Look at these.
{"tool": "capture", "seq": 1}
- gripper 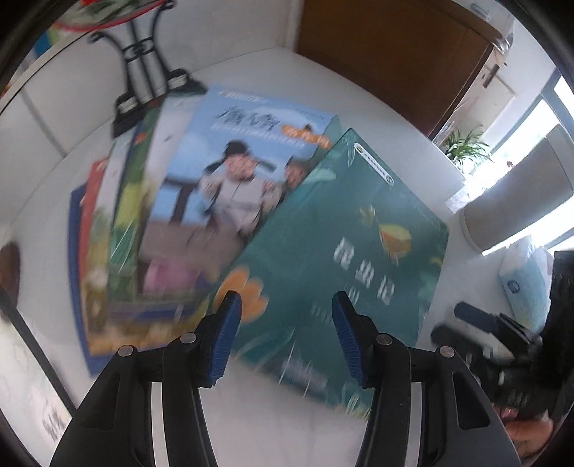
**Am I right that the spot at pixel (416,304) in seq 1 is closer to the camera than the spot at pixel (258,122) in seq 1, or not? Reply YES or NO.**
YES.

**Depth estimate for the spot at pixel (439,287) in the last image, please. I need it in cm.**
About 18 centimetres.

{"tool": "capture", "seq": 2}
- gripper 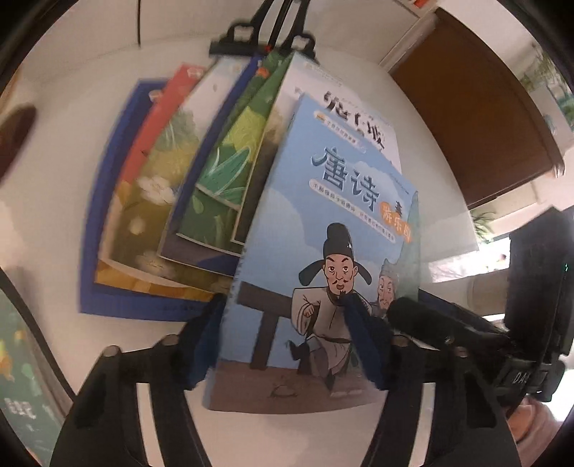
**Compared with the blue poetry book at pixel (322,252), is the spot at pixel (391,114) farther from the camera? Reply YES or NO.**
YES.

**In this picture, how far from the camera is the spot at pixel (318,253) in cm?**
About 12 centimetres.

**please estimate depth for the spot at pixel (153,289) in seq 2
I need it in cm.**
About 11 centimetres.

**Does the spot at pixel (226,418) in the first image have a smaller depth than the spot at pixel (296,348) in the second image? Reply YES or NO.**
NO.

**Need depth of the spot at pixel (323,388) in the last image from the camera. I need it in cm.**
About 10 centimetres.

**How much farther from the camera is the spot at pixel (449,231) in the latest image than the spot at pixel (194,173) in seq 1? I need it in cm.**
10 centimetres.

